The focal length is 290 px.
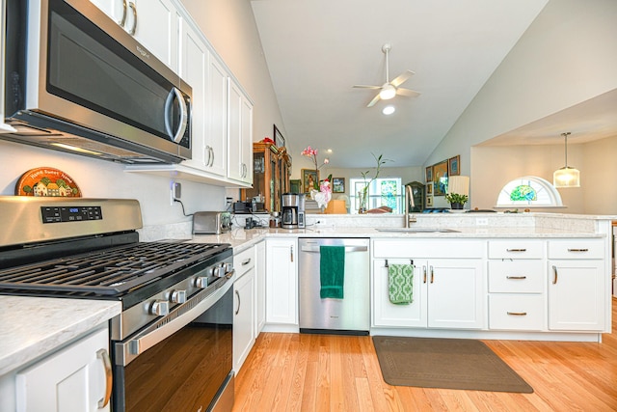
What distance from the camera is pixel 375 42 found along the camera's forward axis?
4.25m

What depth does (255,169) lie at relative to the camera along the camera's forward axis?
10.6 feet

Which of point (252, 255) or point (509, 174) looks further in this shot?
point (509, 174)

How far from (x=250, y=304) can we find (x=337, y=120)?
483 centimetres

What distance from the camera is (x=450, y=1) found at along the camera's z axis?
12.0 ft

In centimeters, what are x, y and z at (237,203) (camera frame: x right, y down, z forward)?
(-74, -3, 304)

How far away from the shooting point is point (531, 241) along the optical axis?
233 cm

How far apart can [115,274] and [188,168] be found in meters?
0.85

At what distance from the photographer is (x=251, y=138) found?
279 cm

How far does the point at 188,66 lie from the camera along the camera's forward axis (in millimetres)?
1586

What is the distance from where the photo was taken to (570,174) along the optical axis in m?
4.71

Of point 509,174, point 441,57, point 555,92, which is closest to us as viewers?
point 555,92

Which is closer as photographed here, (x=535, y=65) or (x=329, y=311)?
(x=329, y=311)

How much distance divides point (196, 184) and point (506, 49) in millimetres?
4976

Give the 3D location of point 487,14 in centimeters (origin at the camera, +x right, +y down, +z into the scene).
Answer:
(239, -255, 388)

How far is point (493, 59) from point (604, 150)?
8.91ft

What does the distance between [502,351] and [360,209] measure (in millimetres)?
1790

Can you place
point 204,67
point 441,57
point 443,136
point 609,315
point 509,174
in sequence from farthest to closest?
1. point 443,136
2. point 509,174
3. point 441,57
4. point 609,315
5. point 204,67

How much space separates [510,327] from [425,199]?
6.13 metres

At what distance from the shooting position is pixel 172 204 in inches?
77.3

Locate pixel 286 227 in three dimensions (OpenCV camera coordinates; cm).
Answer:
(-22, 21, 294)

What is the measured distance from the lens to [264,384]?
181 cm

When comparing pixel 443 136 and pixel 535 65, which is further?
pixel 443 136
